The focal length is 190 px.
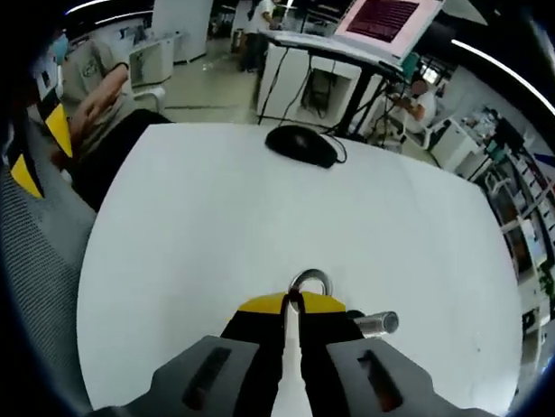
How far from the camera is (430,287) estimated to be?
7.58 inches

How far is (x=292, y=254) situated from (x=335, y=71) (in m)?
1.793

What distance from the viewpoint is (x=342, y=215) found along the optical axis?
0.236 meters

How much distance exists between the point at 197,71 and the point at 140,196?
3.666 meters

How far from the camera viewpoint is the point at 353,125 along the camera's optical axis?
176.3cm

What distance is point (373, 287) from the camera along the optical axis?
0.184 m

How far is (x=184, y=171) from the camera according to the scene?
229 mm

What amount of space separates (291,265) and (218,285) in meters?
0.074

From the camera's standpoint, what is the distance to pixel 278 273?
0.178 metres

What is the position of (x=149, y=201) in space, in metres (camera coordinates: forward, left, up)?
(0.193, 0.155, 0.008)

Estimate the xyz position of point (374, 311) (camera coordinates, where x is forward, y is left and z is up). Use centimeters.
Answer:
(16.7, -10.5, -11.4)

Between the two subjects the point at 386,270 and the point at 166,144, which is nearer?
the point at 386,270

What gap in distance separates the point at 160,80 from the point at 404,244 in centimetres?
353.3

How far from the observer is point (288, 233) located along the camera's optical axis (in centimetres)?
20.6

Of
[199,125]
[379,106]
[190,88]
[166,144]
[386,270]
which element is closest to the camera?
[386,270]

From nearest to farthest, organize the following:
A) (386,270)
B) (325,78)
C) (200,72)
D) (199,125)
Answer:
(386,270), (199,125), (325,78), (200,72)

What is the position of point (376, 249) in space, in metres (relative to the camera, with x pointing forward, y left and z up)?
(0.215, -0.125, -0.053)

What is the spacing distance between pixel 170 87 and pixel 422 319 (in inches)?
129.00

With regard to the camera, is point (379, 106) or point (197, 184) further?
point (379, 106)

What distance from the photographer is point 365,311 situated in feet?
0.546

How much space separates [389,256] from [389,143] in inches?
90.78

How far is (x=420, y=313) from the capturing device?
16.8cm

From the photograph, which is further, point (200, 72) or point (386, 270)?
point (200, 72)
